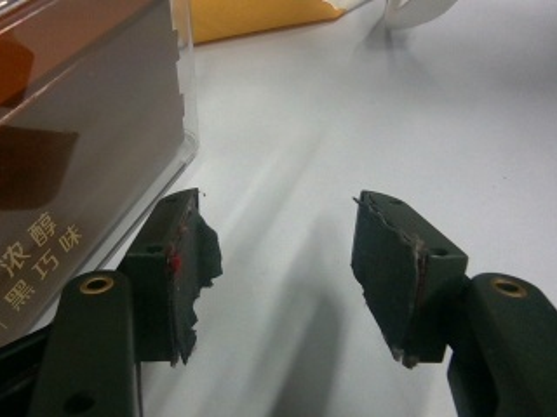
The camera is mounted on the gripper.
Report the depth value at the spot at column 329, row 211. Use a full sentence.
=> Along the camera's viewing axis, the spot at column 329, row 211 is 14.0 cm out.
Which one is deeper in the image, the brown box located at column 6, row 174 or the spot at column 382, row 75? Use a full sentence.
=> In this photo, of the spot at column 382, row 75 and the brown box located at column 6, row 174, the more distant one is the spot at column 382, row 75.
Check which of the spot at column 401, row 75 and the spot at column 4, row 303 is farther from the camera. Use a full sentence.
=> Of the spot at column 401, row 75 and the spot at column 4, row 303, the one sitting further away is the spot at column 401, row 75.
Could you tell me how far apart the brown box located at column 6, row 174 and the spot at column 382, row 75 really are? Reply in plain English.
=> Straight-line distance, the brown box located at column 6, row 174 to the spot at column 382, row 75: 16.9 cm.
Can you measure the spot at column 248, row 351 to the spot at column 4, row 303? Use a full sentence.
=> The distance from the spot at column 248, row 351 to the spot at column 4, row 303 is 6.3 cm.
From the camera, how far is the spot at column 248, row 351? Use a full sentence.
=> By my estimate, the spot at column 248, row 351 is 10.8 cm from the camera.
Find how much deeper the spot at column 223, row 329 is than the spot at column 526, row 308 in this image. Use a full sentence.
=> The spot at column 223, row 329 sits deeper in the scene than the spot at column 526, row 308, by 4.5 cm.
